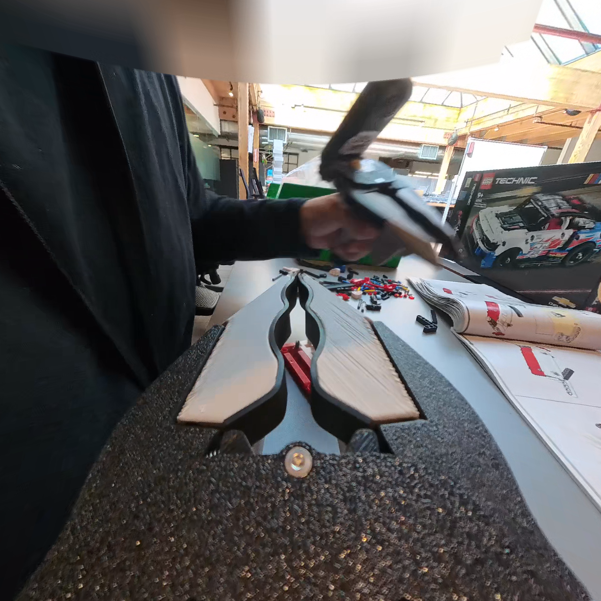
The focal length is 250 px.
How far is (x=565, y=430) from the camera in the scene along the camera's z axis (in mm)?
224

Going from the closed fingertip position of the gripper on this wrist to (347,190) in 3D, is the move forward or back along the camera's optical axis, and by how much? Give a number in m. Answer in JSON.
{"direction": "forward", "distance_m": 0.100}

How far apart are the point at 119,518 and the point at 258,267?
558 mm

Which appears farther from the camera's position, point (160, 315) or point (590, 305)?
point (590, 305)

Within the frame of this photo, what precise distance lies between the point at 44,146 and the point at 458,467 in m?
0.20

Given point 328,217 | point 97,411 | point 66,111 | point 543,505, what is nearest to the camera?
point 66,111

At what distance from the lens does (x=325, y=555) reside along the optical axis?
40 mm

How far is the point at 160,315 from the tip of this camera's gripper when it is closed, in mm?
133

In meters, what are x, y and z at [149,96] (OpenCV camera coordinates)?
(-0.111, -0.151, 0.186)

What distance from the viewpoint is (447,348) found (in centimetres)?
33.6

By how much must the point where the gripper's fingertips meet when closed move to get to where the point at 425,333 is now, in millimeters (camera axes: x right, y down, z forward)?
(184, 62, 216)

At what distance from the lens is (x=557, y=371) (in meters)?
0.29

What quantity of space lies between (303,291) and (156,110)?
19.6 cm

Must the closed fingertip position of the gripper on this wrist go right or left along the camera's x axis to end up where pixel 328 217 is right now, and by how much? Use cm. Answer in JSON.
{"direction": "right", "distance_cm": 3.5}

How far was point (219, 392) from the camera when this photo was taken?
70mm

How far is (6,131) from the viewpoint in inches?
3.99

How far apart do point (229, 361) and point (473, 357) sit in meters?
0.34

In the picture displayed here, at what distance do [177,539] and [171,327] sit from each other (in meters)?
0.22

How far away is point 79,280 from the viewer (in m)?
0.14

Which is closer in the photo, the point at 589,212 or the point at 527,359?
the point at 527,359

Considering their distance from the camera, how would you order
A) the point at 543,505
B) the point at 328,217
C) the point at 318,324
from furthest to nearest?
the point at 328,217 > the point at 543,505 > the point at 318,324

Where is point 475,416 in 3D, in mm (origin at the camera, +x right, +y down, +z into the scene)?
(45, 30, 65)

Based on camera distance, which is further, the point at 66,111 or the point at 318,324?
the point at 66,111

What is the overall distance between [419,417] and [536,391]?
304mm

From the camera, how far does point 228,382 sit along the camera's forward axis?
73mm

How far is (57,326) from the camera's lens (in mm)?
128

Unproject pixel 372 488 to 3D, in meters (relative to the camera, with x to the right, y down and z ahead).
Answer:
(0.014, 0.036, 0.048)
